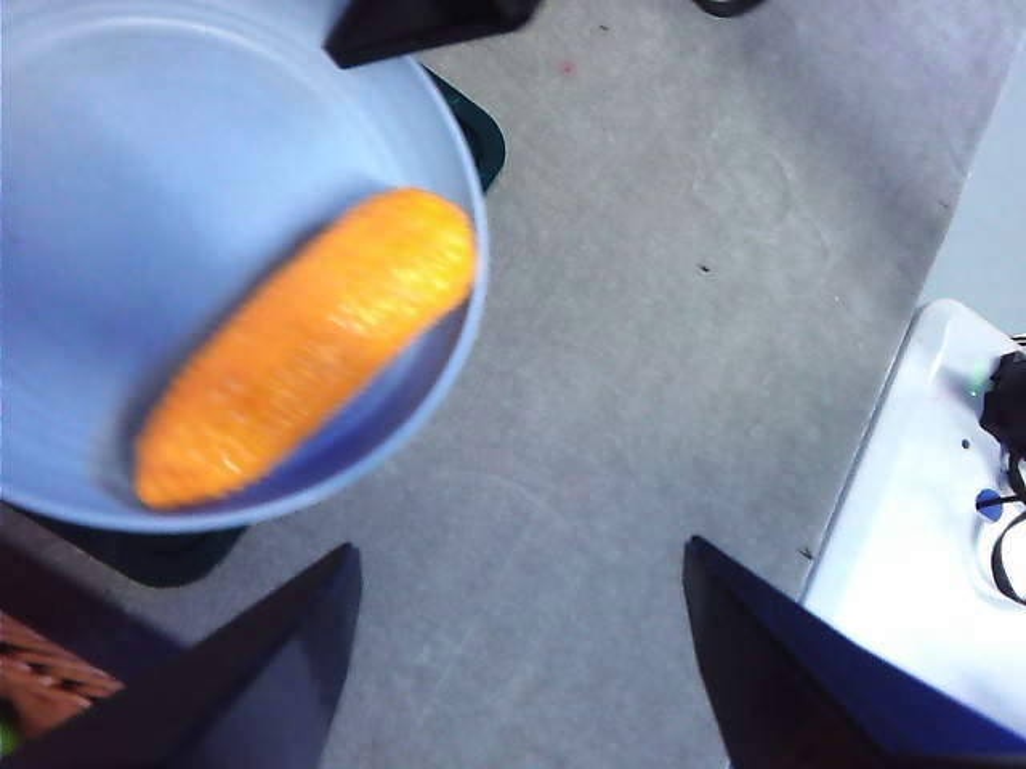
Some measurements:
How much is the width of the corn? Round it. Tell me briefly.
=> The corn: about 0.05 m.
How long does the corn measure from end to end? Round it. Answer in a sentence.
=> It's about 0.14 m long.
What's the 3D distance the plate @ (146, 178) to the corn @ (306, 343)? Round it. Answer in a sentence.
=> The distance is about 0.07 m.
